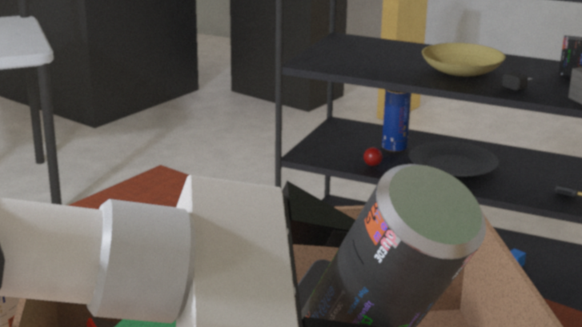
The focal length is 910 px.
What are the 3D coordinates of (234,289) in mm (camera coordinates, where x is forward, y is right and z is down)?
(400, -25, 56)

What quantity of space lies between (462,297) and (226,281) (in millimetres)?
534

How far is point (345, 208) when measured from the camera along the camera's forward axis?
2.757 feet

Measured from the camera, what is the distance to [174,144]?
2.95 metres

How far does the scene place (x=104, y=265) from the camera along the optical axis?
1.262ft

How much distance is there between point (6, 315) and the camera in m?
0.83

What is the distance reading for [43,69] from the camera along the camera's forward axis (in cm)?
229.3

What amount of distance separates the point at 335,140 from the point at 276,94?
218 millimetres

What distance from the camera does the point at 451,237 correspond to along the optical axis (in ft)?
1.29

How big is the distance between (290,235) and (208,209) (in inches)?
1.75

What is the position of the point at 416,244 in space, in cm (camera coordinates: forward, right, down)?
(38.7, 5.4, 3.5)

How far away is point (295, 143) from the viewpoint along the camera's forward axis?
2.97 metres

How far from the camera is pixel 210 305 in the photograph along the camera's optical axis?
0.39 meters

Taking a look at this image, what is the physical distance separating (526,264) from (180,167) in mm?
1257

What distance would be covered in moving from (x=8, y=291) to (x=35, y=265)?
0.02 metres

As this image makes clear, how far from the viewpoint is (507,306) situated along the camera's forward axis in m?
0.77

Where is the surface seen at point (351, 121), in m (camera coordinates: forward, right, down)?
(2.018, 0.135, -0.093)
